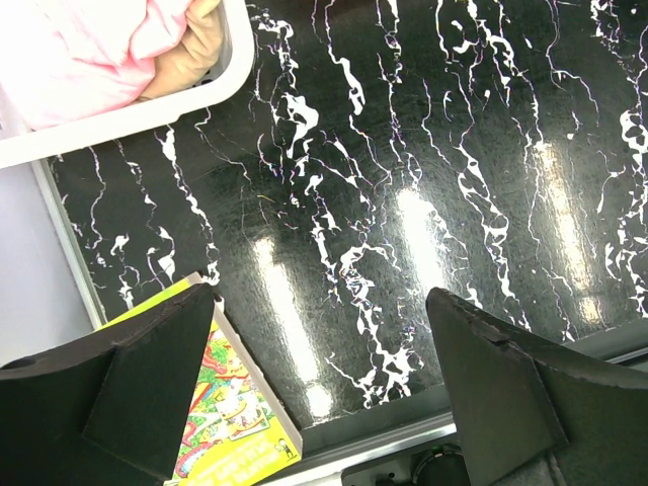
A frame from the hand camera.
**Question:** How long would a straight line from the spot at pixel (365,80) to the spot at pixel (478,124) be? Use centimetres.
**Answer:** 11.4 centimeters

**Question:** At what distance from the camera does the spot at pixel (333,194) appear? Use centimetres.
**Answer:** 37.0 centimeters

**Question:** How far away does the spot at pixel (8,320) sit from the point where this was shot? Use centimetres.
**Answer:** 33.2 centimeters

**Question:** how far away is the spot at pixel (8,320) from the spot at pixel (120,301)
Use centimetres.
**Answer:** 8.6 centimeters

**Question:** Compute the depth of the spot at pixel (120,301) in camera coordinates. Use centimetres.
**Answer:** 37.2 centimeters

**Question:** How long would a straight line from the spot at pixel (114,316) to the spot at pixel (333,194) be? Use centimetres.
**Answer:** 23.8 centimeters

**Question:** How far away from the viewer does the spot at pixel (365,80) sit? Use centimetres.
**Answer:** 36.2 centimeters

